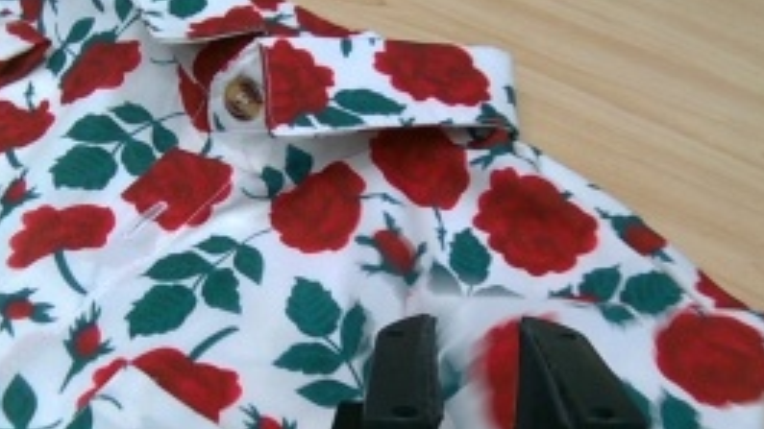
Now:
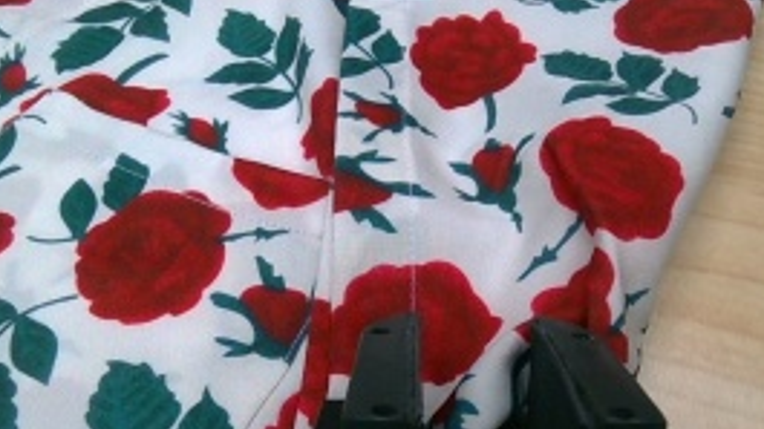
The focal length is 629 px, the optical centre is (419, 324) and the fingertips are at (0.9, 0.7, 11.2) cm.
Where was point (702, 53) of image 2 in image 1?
[733, 414]
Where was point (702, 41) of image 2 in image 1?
[732, 396]
